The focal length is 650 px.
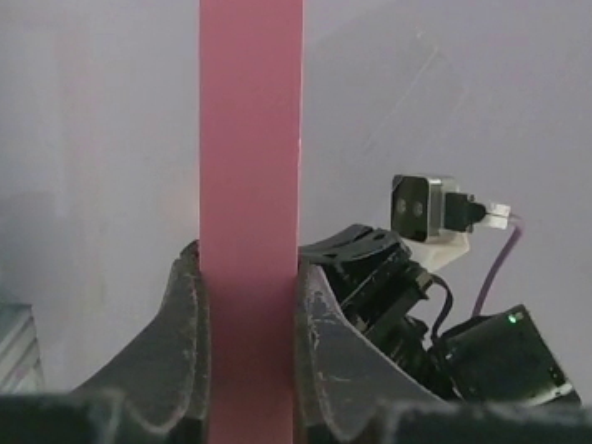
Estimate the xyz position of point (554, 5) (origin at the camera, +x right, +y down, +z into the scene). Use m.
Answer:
(0.257, -0.216, 0.647)

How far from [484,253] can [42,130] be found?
512 millimetres

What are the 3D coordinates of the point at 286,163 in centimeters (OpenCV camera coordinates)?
(-0.2, -1.0, 11.5)

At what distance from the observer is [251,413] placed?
11.8cm

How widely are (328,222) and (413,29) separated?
0.222 meters

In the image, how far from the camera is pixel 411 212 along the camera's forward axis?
0.417 meters

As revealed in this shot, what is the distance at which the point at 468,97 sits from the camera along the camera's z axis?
2.234ft

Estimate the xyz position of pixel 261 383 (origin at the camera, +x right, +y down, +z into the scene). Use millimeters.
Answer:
(-6, 29, 118)

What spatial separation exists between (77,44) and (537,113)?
1.608 feet

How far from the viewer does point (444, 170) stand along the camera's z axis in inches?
27.93

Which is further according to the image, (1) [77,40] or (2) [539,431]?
(1) [77,40]

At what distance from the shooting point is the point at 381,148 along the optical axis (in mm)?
699

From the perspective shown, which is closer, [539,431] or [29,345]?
[539,431]

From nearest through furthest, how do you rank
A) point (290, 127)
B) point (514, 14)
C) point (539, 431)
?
point (539, 431) → point (290, 127) → point (514, 14)

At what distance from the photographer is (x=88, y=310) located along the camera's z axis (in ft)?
2.574

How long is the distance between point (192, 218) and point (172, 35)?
0.203 m

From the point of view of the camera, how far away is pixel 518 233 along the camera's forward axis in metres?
0.739

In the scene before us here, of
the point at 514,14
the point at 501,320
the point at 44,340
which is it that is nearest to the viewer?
the point at 501,320

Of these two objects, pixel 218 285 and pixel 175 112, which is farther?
pixel 175 112

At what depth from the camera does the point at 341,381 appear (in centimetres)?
8.2

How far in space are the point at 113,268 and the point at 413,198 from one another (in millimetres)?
458

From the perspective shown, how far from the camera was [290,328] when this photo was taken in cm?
10.1

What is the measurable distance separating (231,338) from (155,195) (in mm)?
652
